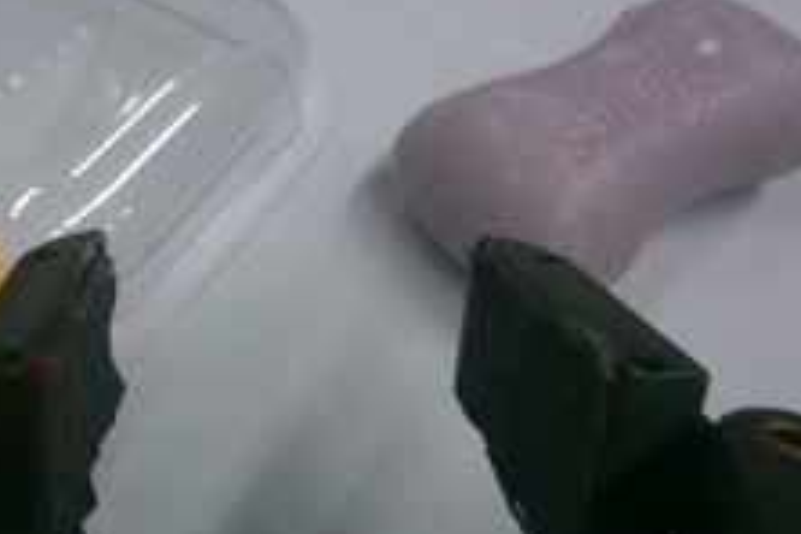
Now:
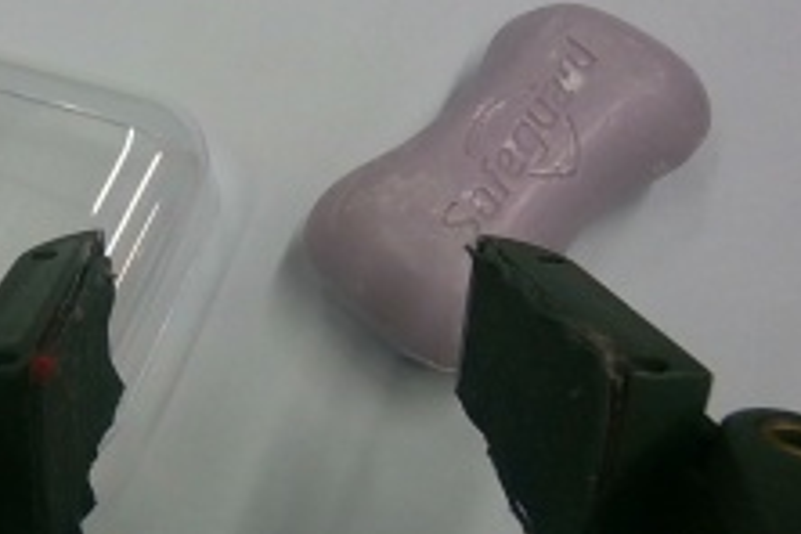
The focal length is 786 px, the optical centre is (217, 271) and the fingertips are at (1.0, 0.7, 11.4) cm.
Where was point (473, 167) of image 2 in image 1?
[594, 97]
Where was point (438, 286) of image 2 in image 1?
[539, 197]
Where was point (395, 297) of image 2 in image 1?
[487, 204]
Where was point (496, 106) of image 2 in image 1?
[624, 52]
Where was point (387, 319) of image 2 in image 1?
[475, 229]
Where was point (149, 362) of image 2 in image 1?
[191, 254]
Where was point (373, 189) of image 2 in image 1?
[485, 97]
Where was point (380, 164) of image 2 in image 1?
[498, 80]
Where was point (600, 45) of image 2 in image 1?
[740, 23]
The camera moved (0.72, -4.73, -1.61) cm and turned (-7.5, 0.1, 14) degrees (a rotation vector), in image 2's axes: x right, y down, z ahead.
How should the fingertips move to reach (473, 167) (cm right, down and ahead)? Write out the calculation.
In image 1: (594, 97)
Lens distortion: small
Corrected for the turn = (594, 97) rotated by (7.5, -0.1, -14) degrees = (541, -105)
Shift in y = -105 − 167 = -272 px
Pixels from centre = -105 − 271 = -376 px
Depth = (focal length × move down − pixels from centre × move ahead) ÷ shift = (786 × (-4.73) − (-376) × (-1.61)) ÷ (-272) = (-3717.78 − 605.36) ÷ (-272) = -4323.14 ÷ (-272) = 15.9 cm
Right of the camera = (x − centre x) × depth ÷ focal length = (473 − 217) × 15.9 ÷ 786 = 5.2 cm
Down from the camera = (y − centre y) × depth ÷ focal length = (167 − 271) × 15.9 ÷ 786 = -2.1 cm
Offset = (right, down, depth) − fingertips = (5.2, -2.1, 15.9) − (1.0, 0.7, 11.4) = (4.2, -2.8, 4.5) cm
Between the fingers? no
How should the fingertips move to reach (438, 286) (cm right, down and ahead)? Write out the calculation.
In image 1: (539, 197)
Lens distortion: small
Corrected for the turn = (539, 197) rotated by (7.5, -0.1, -14) degrees = (505, 14)
Shift in y = 14 − 286 = -272 px
Pixels from centre = 14 − 271 = -257 px
Depth = (focal length × move down − pixels from centre × move ahead) ÷ shift = (786 × (-4.73) − (-257) × (-1.61)) ÷ (-272) = (-3717.78 − 413.77) ÷ (-272) = -4131.55 ÷ (-272) = 15.2 cm
Right of the camera = (x − centre x) × depth ÷ focal length = (438 − 217) × 15.2 ÷ 786 = 4.3 cm
Down from the camera = (y − centre y) × depth ÷ focal length = (286 − 271) × 15.2 ÷ 786 = 0.3 cm
Offset = (right, down, depth) − fingertips = (4.3, 0.3, 15.2) − (1.0, 0.7, 11.4) = (3.3, -0.4, 3.8) cm
Between the fingers? no
